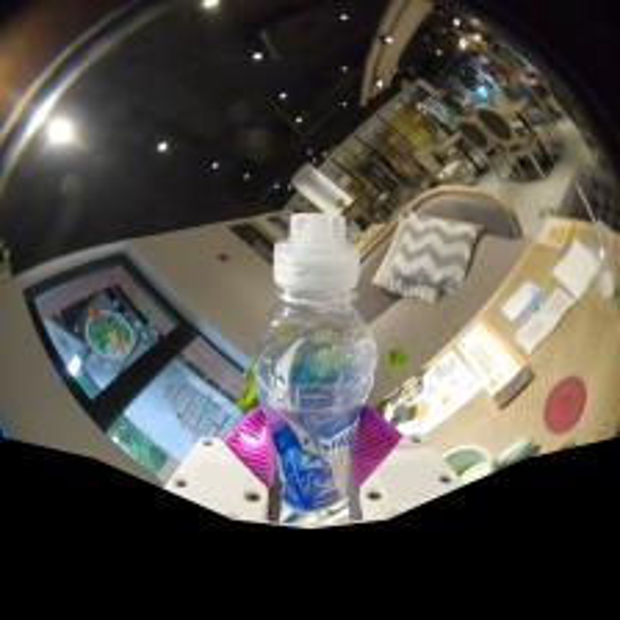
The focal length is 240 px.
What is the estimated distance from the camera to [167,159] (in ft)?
6.009

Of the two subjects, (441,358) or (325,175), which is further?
(325,175)

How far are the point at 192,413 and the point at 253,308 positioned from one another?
1.394 metres

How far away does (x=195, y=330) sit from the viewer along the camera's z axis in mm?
1796

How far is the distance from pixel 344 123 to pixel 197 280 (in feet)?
17.584

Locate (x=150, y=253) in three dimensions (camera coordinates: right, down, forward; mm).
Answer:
(-1480, -510, 1824)

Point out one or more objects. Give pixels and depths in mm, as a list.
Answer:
- chevron-patterned cushion [424,256]: 1055 mm
- bench [411,316]: 1123 mm

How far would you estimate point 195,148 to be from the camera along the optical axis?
2136 millimetres

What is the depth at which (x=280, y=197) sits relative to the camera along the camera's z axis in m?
5.784

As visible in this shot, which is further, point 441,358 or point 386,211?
point 386,211

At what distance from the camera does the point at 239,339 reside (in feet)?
6.521

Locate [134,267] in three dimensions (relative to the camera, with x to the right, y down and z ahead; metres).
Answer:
(-1.520, -0.356, 1.634)

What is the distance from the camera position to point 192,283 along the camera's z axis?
202.8cm

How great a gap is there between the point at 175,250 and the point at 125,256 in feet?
2.005

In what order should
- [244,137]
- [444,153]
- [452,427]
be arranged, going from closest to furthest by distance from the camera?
1. [452,427]
2. [244,137]
3. [444,153]

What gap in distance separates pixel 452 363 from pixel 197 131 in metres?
3.115

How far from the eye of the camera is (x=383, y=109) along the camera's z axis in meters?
4.503

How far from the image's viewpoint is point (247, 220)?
177.27 inches
